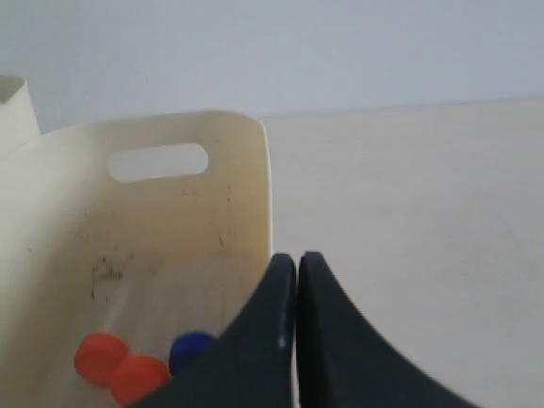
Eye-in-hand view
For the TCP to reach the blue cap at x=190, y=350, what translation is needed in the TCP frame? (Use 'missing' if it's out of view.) 0.068 m to the left, 0.145 m down, 0.138 m forward
